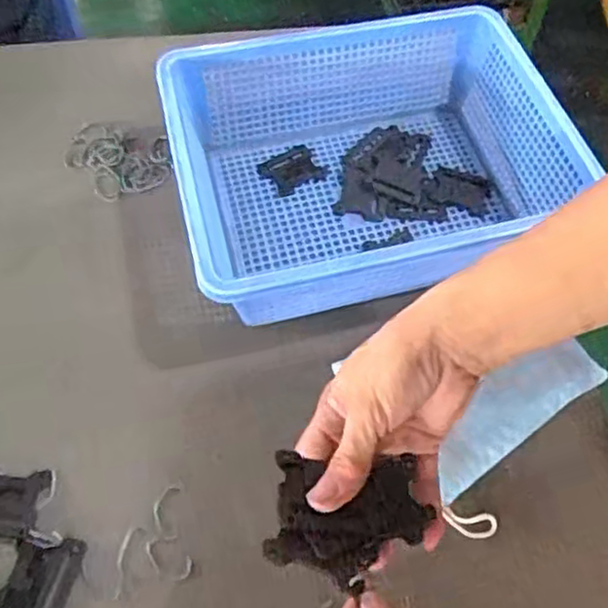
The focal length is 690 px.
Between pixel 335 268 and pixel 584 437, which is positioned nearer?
pixel 335 268

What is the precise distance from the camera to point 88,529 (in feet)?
1.53

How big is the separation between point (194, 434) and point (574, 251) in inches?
11.58

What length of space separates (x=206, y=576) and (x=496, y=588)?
0.19 metres

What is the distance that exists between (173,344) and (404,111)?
1.024ft

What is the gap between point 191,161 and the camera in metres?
0.50

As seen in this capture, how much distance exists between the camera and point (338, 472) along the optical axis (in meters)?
0.35

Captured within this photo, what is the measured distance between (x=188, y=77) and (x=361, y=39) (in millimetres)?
153

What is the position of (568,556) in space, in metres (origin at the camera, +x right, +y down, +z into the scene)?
(0.177, 0.166, 0.473)

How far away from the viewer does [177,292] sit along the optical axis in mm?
553

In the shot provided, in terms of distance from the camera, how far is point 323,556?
13.42 inches

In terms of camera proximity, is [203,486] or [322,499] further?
[203,486]

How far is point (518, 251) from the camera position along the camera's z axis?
0.34 m

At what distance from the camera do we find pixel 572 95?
1541 mm

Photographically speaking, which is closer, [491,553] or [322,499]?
[322,499]

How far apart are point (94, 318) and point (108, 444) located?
0.10m

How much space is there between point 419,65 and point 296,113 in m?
0.12

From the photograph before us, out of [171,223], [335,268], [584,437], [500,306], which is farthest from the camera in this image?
[171,223]

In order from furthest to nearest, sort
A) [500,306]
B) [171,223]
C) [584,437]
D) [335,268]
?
[171,223] → [584,437] → [335,268] → [500,306]

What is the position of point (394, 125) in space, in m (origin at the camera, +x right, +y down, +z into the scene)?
(0.087, -0.173, 0.645)

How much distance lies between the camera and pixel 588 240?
12.91 inches

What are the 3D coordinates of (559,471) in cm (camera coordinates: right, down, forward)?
(18.0, 11.5, 49.3)

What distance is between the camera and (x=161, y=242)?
0.58 m
